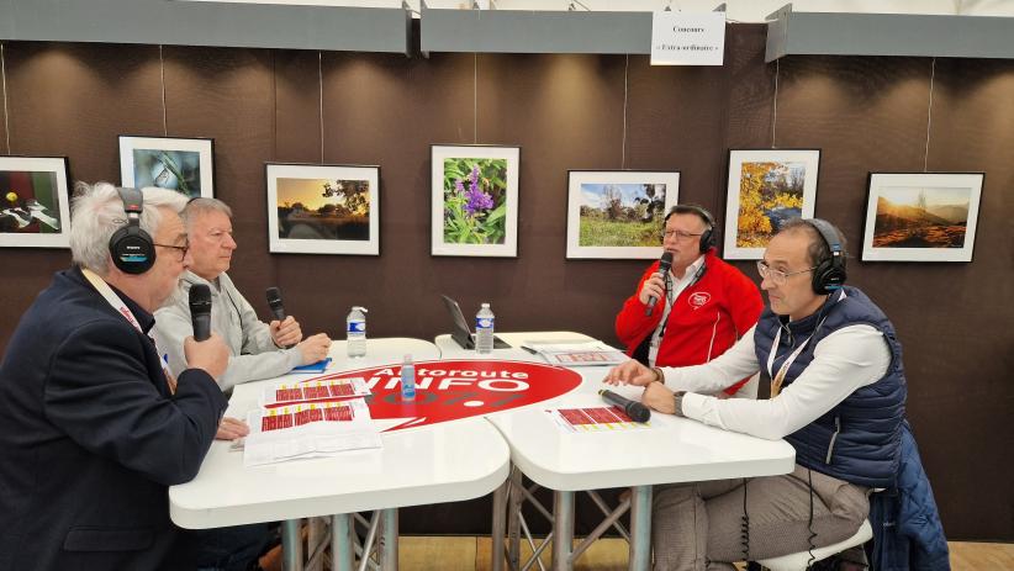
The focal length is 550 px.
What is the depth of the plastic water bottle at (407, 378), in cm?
204.9
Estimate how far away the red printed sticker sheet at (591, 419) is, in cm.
186.0
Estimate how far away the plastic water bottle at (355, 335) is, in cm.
274.0
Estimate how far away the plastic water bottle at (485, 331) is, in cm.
285.7
